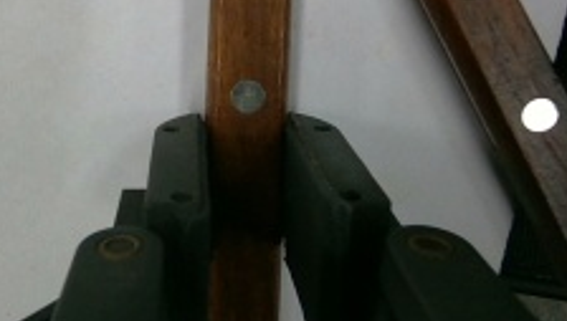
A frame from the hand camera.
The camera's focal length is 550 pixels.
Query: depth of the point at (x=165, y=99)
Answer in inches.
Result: roughly 4.2 inches
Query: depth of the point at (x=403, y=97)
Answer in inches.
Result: roughly 4.3 inches
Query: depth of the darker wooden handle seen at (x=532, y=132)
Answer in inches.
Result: roughly 3.6 inches
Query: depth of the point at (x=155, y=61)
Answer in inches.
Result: roughly 4.1 inches
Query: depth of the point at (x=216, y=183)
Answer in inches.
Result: roughly 3.7 inches
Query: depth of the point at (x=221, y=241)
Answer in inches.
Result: roughly 3.7 inches
